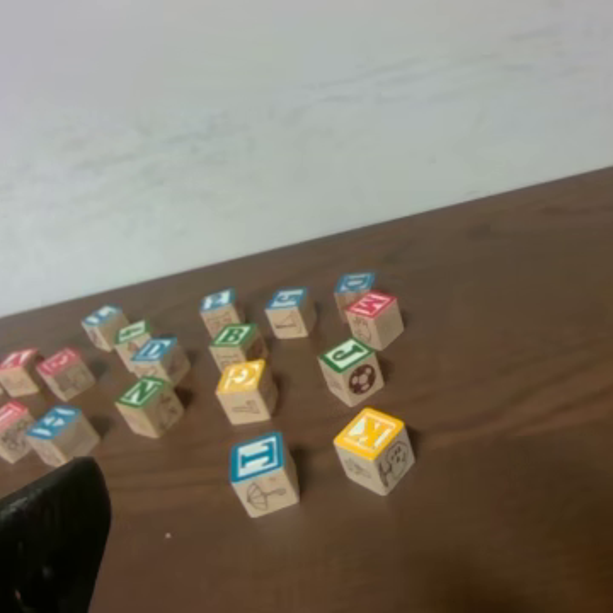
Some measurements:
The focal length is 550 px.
1. Width across the yellow block at pixel [372, 431], please. (Unit: centimeters)
Close to 2.7 centimetres.
